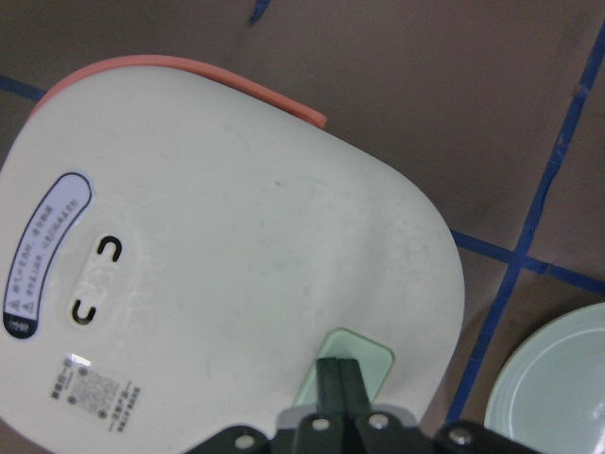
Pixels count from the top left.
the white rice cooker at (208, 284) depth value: 15.2 cm
